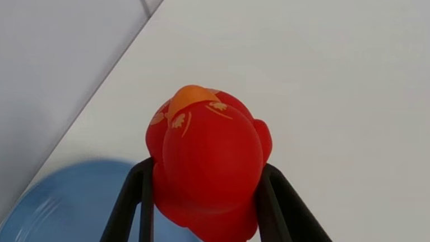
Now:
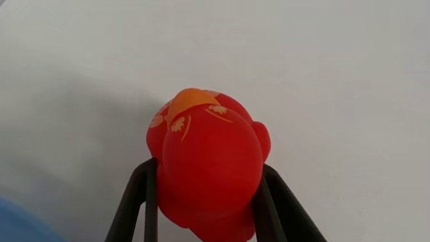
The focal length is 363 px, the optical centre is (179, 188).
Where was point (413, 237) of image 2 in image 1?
[313, 163]
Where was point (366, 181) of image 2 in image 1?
[290, 141]
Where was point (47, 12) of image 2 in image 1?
[129, 78]
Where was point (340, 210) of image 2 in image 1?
[280, 155]
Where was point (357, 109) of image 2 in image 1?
[284, 110]
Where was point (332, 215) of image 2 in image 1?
[276, 157]
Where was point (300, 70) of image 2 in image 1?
[257, 95]
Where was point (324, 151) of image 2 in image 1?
[271, 130]
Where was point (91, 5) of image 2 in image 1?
[152, 73]
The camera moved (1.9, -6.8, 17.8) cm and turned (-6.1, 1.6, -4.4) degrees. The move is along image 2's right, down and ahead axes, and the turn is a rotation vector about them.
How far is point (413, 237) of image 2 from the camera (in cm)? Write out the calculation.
Same point in image 1: (313, 163)
Lens distortion: small
With the camera's turn undone = (313, 163) rotated by (6.1, -1.6, 4.4) degrees = (306, 134)
Parallax in x = 306 - 413 = -107 px
Pixels from centre = 306 - 179 = 127 px
Depth = (focal length × move right - pixels from centre × move ahead) / parallax = (363 × 1.9 - 127 × 17.8) / (-107) = (689.7 - 2260.6) / (-107) = -1570.9 / (-107) = 14.7 cm
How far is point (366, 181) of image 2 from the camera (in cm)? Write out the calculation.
Same point in image 1: (290, 141)
Lens distortion: small
With the camera's turn undone = (290, 141) rotated by (6.1, -1.6, 4.4) degrees = (286, 110)
Parallax in x = 286 - 366 = -80 px
Pixels from centre = 286 - 179 = 107 px
Depth = (focal length × move right - pixels from centre × move ahead) / parallax = (363 × 1.9 - 107 × 17.8) / (-80) = (689.7 - 1904.6) / (-80) = -1214.9 / (-80) = 15.2 cm
